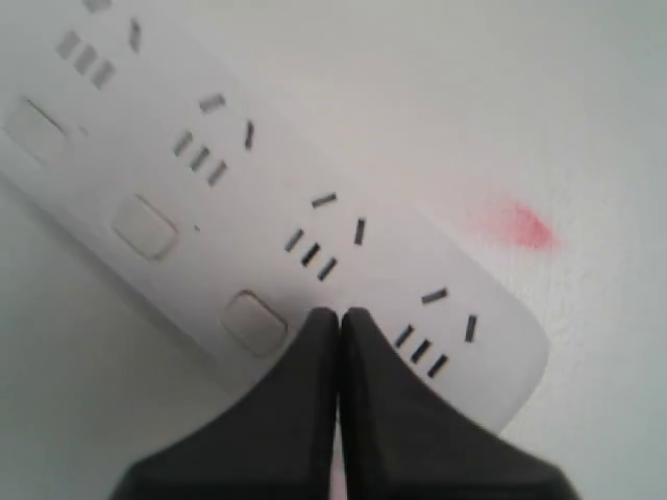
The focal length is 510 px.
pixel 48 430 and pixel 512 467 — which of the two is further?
pixel 48 430

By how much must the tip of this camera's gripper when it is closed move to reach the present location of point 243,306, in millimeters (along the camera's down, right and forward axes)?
(-10, -29, 35)

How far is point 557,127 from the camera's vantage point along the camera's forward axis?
0.179 m

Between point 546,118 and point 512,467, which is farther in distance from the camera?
point 546,118

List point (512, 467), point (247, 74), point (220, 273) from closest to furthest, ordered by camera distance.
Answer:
point (512, 467), point (220, 273), point (247, 74)

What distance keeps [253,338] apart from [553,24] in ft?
0.477

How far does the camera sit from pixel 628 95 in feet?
0.585

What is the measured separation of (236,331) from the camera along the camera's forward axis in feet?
0.509

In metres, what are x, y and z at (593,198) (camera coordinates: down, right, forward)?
(-0.011, 0.090, 0.179)

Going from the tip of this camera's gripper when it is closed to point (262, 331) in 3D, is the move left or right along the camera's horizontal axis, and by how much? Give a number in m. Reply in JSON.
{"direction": "left", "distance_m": 0.023}

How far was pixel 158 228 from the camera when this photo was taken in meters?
0.157

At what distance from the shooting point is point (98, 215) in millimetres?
158

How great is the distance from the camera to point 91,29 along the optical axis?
15.8cm

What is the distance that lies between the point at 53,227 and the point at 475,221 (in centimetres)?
14.6

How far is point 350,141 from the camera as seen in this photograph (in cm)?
17.8

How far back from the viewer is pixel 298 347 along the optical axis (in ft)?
0.312

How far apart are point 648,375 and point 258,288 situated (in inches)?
5.38

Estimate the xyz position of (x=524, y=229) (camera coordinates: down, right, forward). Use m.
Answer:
(0.000, 0.066, 0.179)

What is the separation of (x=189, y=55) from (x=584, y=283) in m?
0.151

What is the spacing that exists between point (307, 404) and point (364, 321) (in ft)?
0.116

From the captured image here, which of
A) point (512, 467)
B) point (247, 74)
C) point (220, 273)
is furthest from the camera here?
point (247, 74)

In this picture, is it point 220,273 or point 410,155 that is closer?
point 220,273

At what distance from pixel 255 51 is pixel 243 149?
43 mm

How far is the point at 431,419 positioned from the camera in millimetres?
71

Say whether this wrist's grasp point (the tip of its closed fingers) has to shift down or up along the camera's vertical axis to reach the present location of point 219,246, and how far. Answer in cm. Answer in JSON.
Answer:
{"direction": "up", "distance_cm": 2.8}

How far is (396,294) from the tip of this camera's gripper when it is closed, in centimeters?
4.1

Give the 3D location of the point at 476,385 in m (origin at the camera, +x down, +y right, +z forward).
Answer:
(0.046, 0.042, 0.152)
